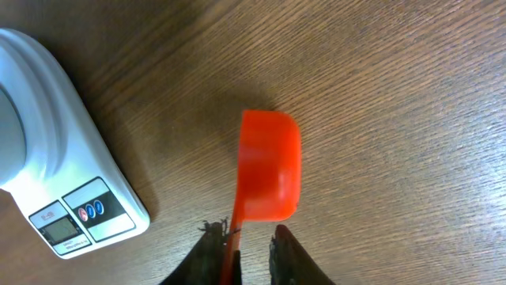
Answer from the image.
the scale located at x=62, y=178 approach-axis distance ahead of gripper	12.5 cm
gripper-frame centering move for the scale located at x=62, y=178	17.3 cm left, then 5.6 cm down
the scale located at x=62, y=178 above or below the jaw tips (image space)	above
